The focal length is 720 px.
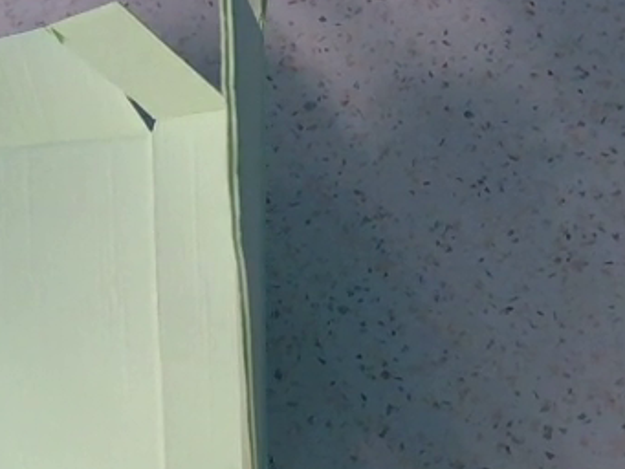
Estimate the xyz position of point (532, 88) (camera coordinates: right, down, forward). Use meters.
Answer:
(0.083, -0.055, 0.285)

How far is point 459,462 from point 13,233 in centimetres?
18.1

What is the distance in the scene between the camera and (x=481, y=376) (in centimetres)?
26.3

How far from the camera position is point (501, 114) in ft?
0.935

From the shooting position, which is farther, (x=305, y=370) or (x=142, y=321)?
(x=305, y=370)

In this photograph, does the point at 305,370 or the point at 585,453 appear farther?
the point at 305,370

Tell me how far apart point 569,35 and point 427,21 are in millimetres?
54

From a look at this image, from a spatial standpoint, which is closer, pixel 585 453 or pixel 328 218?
pixel 585 453

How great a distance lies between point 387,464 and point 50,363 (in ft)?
0.421

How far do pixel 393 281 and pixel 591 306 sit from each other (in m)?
0.070

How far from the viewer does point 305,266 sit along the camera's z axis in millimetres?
284

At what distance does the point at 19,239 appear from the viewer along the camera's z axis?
0.830 ft

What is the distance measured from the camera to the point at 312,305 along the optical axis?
0.918 ft

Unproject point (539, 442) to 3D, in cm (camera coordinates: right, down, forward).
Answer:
(7.9, 7.3, 25.4)

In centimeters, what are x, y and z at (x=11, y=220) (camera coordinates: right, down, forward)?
(-11.0, -0.5, 25.4)

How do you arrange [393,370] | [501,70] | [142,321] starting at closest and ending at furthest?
1. [142,321]
2. [393,370]
3. [501,70]

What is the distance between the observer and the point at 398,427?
26.3 centimetres

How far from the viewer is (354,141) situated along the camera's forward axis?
0.293m

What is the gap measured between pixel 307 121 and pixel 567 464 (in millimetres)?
161

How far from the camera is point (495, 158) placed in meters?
0.281

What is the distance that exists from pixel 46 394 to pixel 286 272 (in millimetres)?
103

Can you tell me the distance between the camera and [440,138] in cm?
28.7

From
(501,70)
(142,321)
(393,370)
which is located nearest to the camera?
(142,321)
